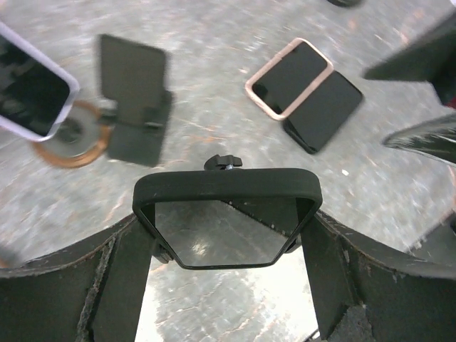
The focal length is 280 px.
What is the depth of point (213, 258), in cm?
17.9
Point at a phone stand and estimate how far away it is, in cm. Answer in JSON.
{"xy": [133, 67], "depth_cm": 27.4}
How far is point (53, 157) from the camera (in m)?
0.35
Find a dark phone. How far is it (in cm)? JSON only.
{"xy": [317, 119], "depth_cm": 43.7}
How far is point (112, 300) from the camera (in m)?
0.09
